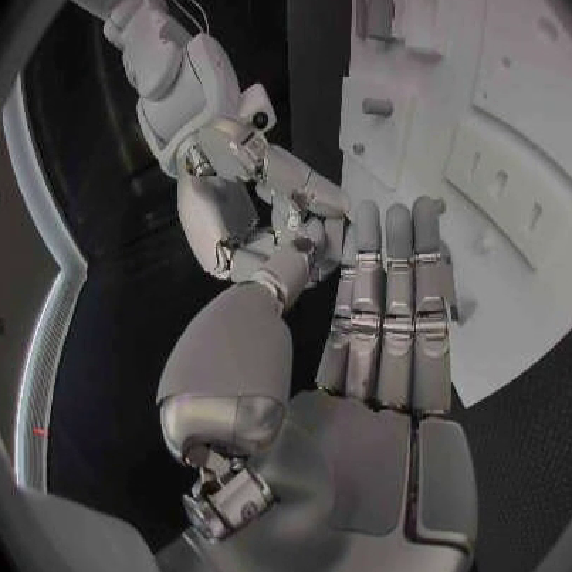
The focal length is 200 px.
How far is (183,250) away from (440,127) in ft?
4.536

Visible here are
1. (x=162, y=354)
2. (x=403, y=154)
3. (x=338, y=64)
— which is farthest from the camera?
(x=162, y=354)

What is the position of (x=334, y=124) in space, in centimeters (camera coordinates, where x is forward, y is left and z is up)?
(33.0, -9.1, 26.2)

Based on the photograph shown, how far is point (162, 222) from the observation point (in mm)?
1436

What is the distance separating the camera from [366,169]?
0.266 metres

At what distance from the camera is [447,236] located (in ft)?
0.516

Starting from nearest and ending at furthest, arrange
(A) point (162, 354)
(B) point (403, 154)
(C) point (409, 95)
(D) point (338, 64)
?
(C) point (409, 95) → (B) point (403, 154) → (D) point (338, 64) → (A) point (162, 354)

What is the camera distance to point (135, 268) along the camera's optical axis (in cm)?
116.9

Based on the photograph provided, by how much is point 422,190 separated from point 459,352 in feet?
0.532

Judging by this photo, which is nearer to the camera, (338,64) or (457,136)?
(457,136)

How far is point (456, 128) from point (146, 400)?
1.039 metres

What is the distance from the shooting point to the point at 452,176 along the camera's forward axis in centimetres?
12.7

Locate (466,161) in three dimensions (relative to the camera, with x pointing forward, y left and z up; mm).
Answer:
(107, -154, 88)

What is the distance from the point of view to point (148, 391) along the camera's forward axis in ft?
2.214

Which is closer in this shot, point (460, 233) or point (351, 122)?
point (460, 233)

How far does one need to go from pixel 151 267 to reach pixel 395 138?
1436 mm

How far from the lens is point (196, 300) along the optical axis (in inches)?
37.62

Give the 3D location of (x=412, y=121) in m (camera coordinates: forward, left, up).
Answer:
(0.154, -0.135, 0.147)

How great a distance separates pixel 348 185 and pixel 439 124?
21.7cm

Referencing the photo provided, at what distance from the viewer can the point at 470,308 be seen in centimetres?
14.5

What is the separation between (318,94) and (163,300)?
41.86 inches

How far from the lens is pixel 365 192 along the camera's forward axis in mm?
291

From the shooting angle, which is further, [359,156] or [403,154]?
[359,156]
